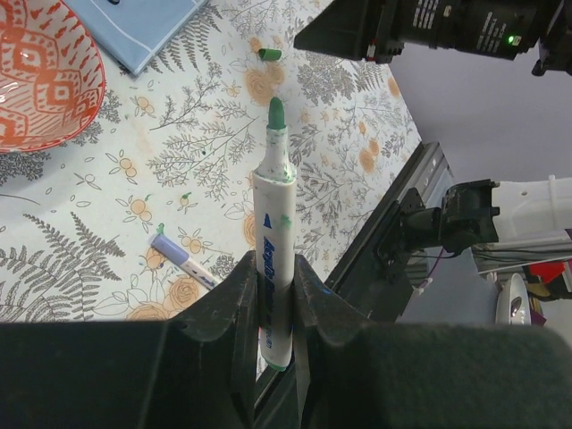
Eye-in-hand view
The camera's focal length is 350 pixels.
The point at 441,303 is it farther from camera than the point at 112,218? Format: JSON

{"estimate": true}

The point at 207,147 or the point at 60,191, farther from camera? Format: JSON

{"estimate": "point at 207,147"}

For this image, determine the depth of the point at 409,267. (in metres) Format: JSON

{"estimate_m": 0.579}

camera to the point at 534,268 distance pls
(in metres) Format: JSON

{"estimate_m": 0.955}

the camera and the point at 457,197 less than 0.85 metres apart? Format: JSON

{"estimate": true}

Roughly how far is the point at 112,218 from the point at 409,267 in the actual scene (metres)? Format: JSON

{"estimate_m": 0.471}

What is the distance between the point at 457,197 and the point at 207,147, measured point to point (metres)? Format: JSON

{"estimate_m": 0.355}

